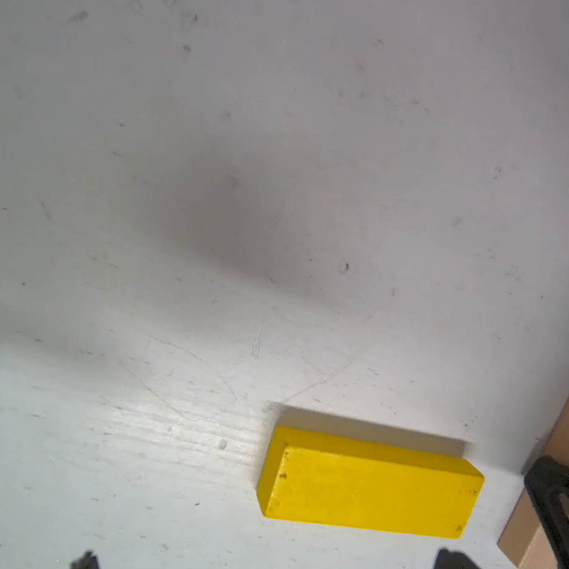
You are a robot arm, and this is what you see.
From where the picture was taken, the yellow block near [329, 480] is about 158 mm away.
The real-world width of the yellow block near [329, 480] is close to 33 mm.
